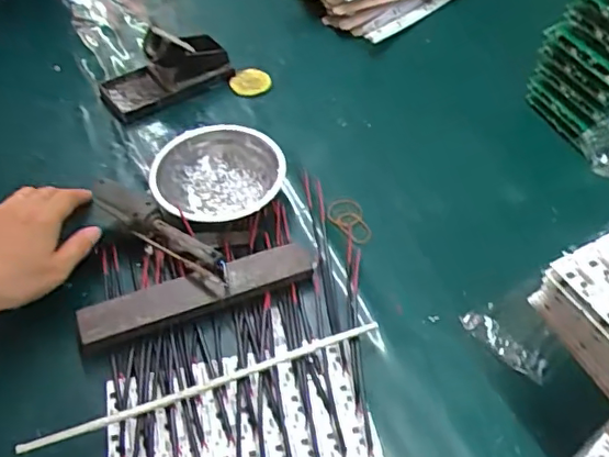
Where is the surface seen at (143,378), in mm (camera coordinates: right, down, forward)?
(-129, 120, 494)

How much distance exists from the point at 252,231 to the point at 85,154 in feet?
0.74

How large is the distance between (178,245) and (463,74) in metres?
0.43

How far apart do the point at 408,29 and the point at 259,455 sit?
1.863ft

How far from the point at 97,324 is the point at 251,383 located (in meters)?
0.13

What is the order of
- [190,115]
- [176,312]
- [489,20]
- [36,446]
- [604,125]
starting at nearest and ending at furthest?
[36,446] < [176,312] < [604,125] < [190,115] < [489,20]

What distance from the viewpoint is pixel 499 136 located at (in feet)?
2.27

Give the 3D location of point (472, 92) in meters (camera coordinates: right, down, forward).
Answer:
(0.203, -0.164, 0.747)

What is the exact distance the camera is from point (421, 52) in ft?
2.56

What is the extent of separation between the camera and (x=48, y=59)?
76.8cm

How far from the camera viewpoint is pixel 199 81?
2.334 ft

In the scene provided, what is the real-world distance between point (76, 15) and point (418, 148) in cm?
49.3

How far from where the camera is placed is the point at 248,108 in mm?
703

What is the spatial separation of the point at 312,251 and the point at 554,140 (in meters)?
0.30

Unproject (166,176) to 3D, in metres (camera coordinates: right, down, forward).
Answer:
(-0.136, -0.051, 0.608)

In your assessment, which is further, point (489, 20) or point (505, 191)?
point (489, 20)

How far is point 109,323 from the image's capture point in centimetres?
49.9

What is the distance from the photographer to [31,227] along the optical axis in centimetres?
48.2

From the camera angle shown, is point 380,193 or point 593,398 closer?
point 593,398

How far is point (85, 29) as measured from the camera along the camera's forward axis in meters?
0.82

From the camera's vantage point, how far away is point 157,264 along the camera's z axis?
1.832 feet

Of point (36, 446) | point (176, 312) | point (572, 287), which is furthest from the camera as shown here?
point (176, 312)
